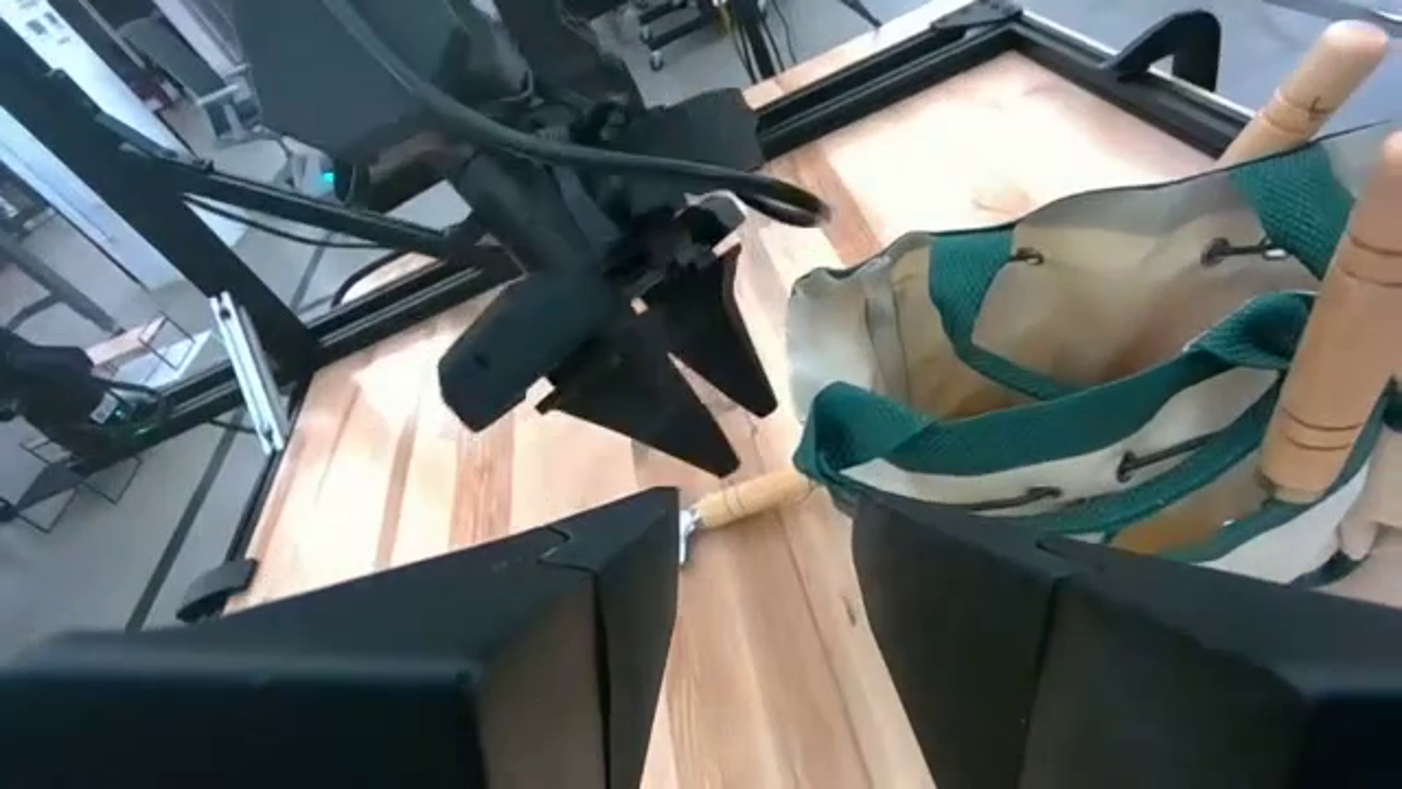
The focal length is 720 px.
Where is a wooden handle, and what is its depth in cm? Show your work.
Location: (1346, 53)
Opposite edges: (1284, 82), (1325, 119)
Apparent size = √((1325 - 1284)² + (119 - 82)²) = 55 px
Real size ≈ 1.6 cm
Depth = focal length · real size / apparent size = 720 · 1.6 / 55 = 20.9 cm
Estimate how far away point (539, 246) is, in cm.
24.0
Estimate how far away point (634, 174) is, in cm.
24.4
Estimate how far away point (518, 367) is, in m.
0.245
